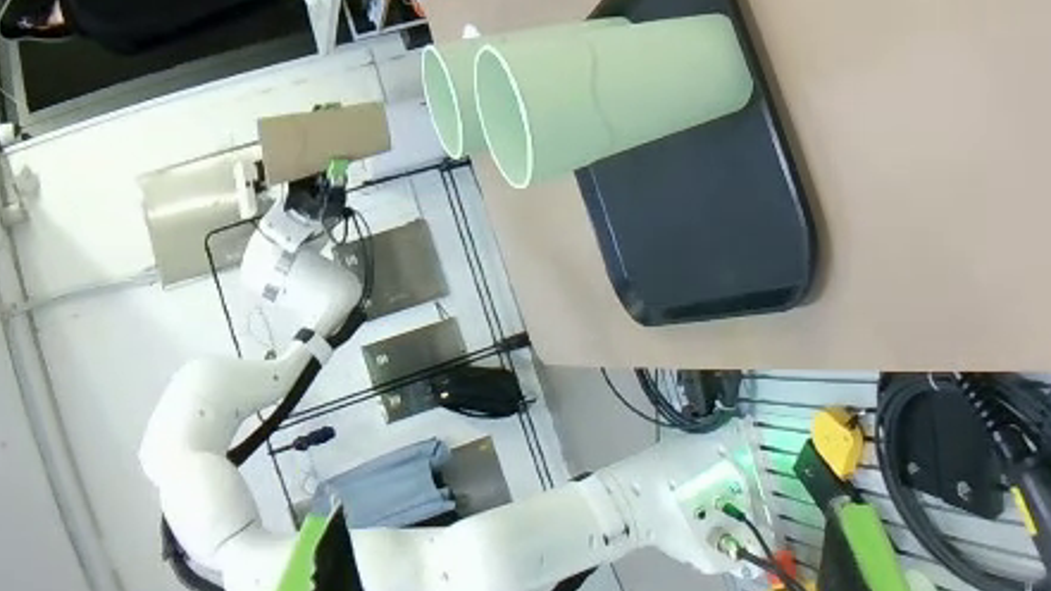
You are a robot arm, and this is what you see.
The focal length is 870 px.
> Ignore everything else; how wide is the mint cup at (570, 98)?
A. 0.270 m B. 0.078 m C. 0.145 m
B
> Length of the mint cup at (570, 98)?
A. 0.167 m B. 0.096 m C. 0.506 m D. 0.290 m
A
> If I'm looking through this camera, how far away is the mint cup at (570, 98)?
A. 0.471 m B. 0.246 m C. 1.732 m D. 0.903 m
A
